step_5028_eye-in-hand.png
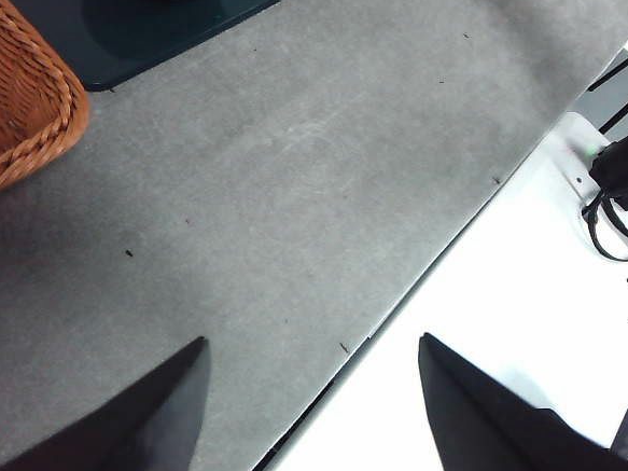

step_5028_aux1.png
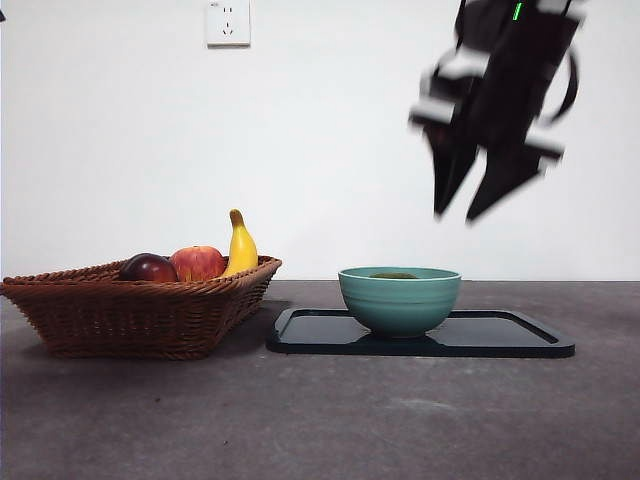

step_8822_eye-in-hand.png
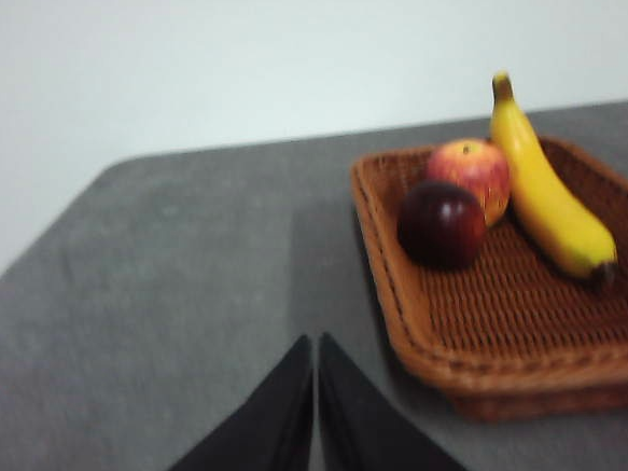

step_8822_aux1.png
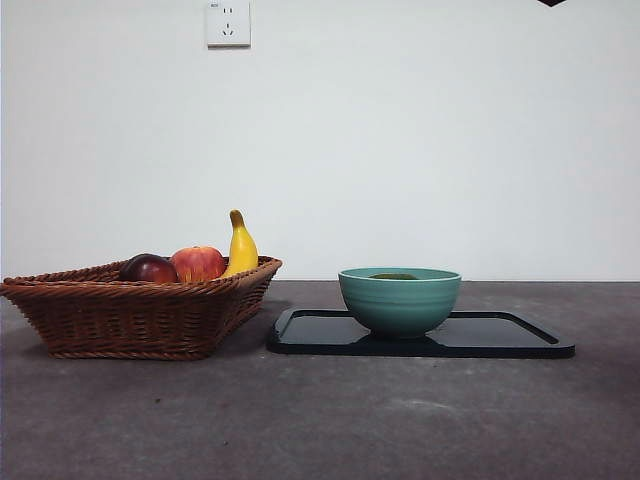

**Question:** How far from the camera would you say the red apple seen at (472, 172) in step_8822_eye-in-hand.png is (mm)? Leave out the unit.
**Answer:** 379

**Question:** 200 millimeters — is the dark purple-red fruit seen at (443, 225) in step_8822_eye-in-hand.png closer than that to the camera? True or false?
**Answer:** false

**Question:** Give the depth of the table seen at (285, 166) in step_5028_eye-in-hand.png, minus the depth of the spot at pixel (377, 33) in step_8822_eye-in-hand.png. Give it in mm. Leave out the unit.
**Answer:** -294

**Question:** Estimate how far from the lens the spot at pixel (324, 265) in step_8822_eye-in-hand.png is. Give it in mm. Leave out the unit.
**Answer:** 412

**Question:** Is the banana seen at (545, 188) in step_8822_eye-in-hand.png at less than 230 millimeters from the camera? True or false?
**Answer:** false

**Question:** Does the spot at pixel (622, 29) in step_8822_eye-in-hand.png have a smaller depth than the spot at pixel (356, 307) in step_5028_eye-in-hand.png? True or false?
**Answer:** false

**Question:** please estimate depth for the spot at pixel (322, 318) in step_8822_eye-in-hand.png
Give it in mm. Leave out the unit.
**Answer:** 350

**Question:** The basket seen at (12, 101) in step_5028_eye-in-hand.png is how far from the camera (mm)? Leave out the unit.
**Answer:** 302

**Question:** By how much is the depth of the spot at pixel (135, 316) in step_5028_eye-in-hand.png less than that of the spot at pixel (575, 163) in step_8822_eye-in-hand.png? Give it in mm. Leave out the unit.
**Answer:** 96

